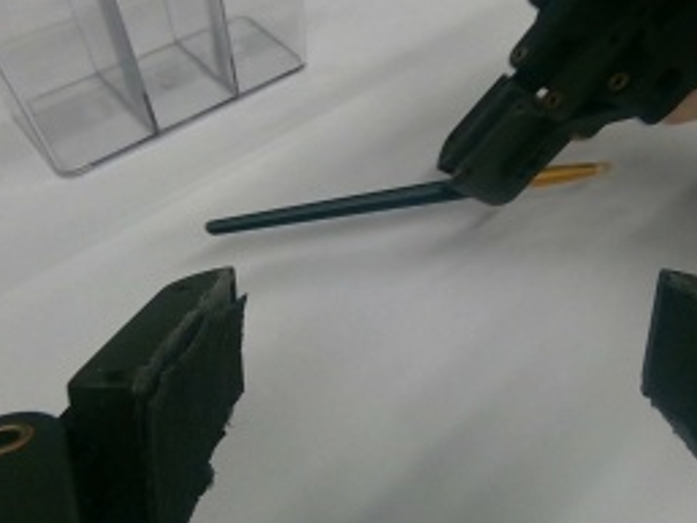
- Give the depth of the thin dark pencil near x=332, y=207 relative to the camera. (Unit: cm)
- 22.1 cm
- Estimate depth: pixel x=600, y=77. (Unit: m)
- 0.175 m
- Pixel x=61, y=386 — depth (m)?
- 0.198 m
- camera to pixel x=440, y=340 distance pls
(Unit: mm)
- 208 mm
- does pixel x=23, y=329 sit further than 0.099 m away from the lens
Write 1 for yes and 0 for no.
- 1
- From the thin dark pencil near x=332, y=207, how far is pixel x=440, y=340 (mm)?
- 63 mm
